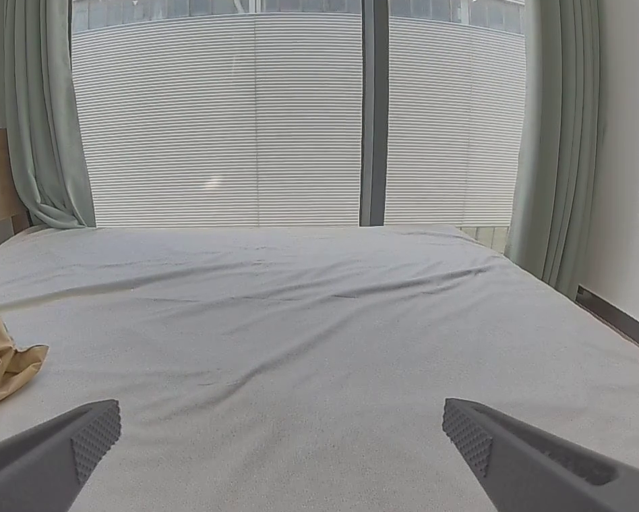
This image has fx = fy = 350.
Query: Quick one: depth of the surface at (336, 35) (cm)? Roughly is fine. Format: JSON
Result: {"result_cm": 138}
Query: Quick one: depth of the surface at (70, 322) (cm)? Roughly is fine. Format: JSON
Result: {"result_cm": 66}
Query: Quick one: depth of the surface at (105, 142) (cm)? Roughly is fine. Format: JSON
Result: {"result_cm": 136}
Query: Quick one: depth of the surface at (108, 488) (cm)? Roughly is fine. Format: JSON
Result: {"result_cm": 33}
